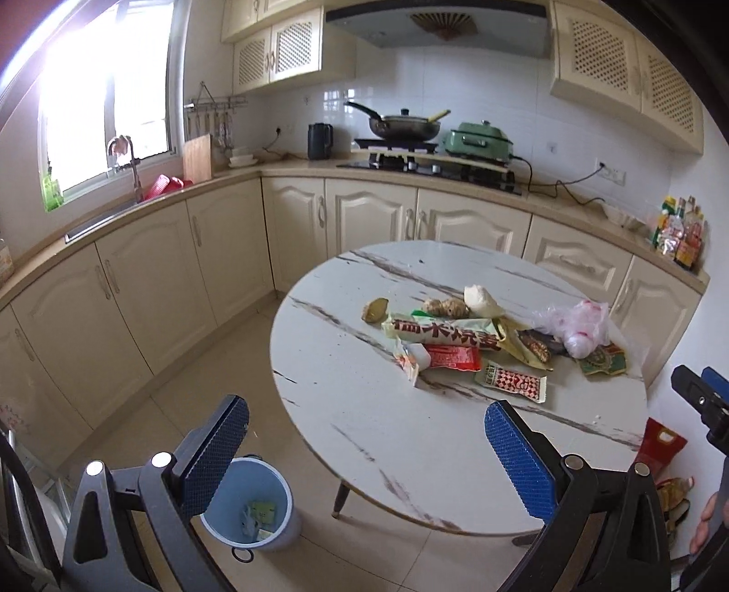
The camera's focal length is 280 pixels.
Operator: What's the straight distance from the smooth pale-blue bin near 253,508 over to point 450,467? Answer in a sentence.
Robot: From the smooth pale-blue bin near 253,508 to point 450,467 it is 790 mm.
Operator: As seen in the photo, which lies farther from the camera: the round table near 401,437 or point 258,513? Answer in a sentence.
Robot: Out of the round table near 401,437 and point 258,513, the one further from the camera is point 258,513.
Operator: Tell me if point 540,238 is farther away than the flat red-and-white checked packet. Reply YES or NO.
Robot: YES
